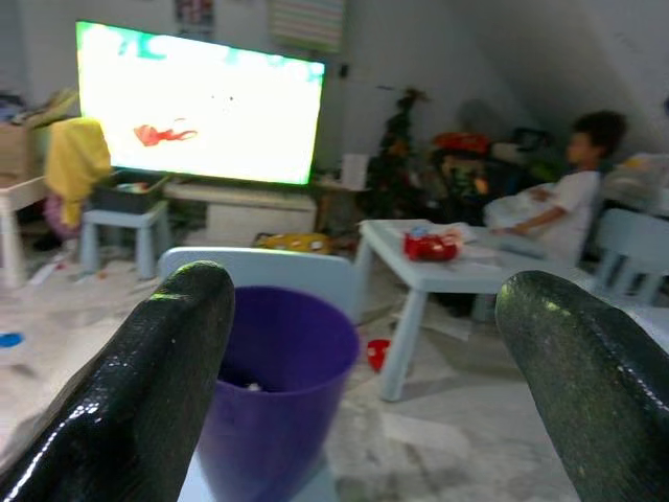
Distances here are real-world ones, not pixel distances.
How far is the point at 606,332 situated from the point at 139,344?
0.074 metres

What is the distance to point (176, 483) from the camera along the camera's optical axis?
3.09 inches

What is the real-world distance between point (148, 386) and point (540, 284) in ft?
0.242

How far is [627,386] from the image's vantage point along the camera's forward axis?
0.064 meters

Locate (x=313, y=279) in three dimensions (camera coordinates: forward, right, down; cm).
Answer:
(89.8, -5.0, 6.3)

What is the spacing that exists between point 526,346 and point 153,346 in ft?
0.242

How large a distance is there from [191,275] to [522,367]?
75 mm

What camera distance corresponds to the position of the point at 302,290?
2.960ft

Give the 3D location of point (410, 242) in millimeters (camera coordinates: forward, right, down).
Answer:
(1369, 234, -23)

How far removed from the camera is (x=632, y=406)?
0.206 feet

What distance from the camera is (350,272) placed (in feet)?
2.982

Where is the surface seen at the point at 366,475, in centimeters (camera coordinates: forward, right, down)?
(115.8, 8.0, 61.2)

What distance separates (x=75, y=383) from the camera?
0.194ft

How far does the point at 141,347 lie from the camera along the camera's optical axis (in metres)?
0.062

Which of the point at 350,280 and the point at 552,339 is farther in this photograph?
the point at 350,280

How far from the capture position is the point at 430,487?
114.8cm

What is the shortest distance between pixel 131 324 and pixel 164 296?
0.010 m

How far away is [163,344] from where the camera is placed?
0.213 feet
